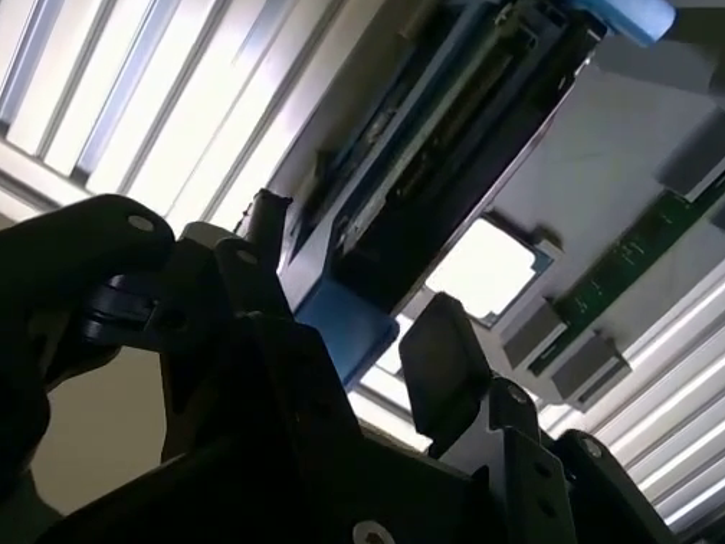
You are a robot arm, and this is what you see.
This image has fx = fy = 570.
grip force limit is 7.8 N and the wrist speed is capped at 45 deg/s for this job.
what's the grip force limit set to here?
the grip force limit is 7.8 N.
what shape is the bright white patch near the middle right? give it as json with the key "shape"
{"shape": "roughly rectangular"}
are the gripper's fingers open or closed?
they're open, with a gap between them.
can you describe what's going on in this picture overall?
a dark, jointed gripper fills the lower part of the view, with its fingers spread. beyond it is a long blue and black object set at a slant, plus a green strip with grey blocks on a pale surface. bright ribbed or slatted areas show in the upper left and lower right.
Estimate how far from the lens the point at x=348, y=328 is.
127 mm
